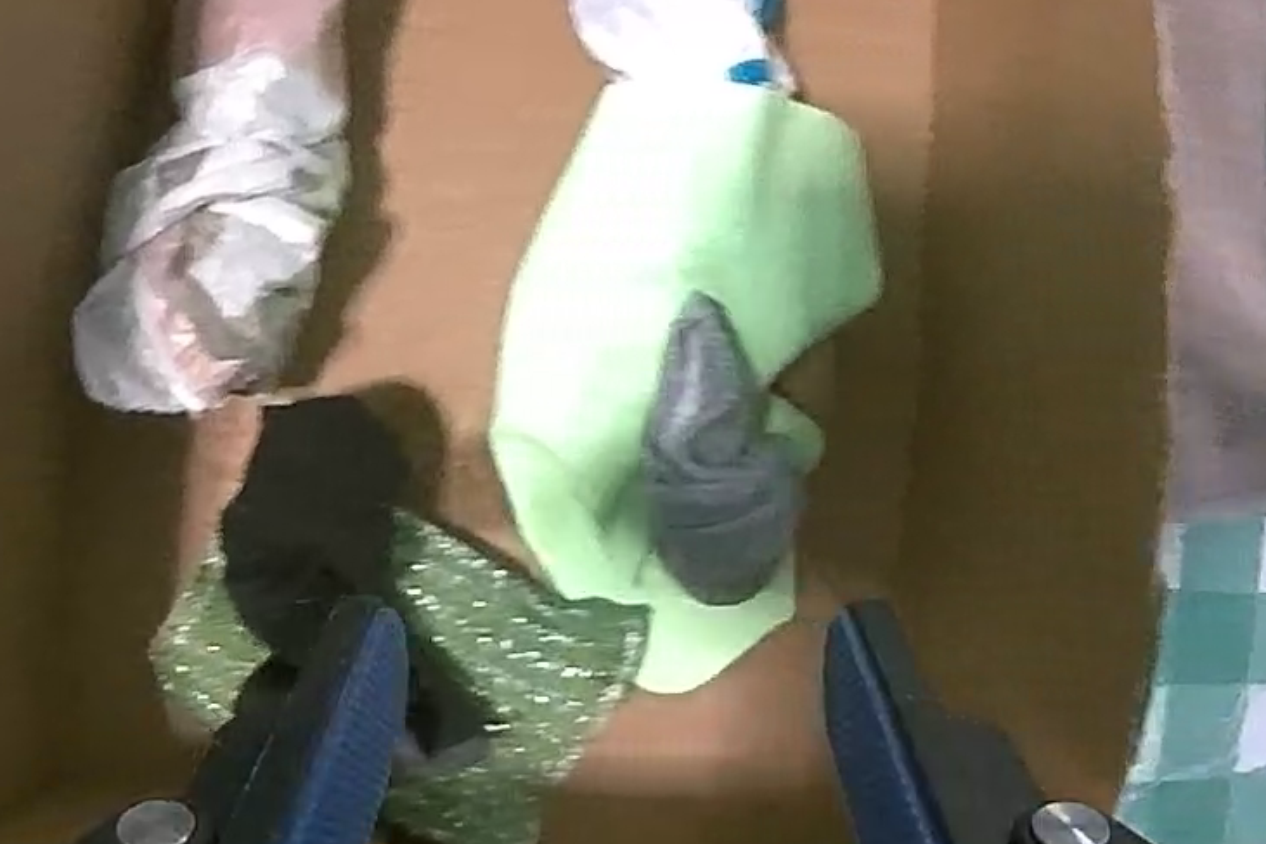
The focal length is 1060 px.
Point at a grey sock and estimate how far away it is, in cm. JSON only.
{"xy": [707, 461], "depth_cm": 23.5}
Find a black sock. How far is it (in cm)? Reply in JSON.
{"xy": [312, 498], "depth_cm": 22.4}
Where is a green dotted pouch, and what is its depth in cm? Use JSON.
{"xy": [513, 650], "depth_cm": 25.1}
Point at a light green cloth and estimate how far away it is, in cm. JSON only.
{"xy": [702, 255], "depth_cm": 23.7}
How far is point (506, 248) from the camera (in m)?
0.276
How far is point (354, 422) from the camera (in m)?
0.238
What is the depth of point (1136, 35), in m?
0.188
